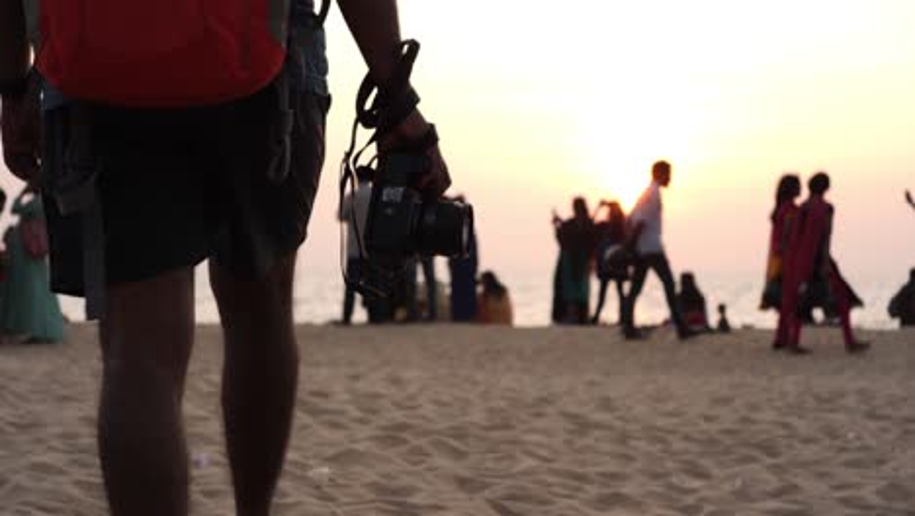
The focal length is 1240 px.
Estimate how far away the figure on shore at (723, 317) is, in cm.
1353.9
